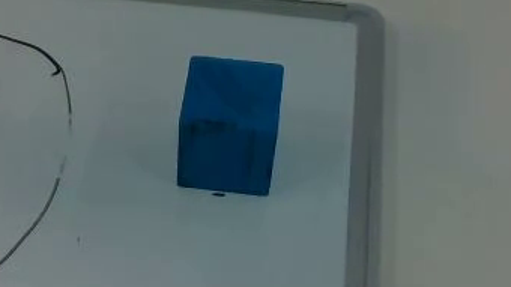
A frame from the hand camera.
Edge to edge, the solid blue cube at <232, 96> spans 48 millimetres.
From where the picture was taken, the solid blue cube at <232, 96> is about 456 millimetres away.
In real life, the solid blue cube at <232, 96> is about 69 millimetres long.
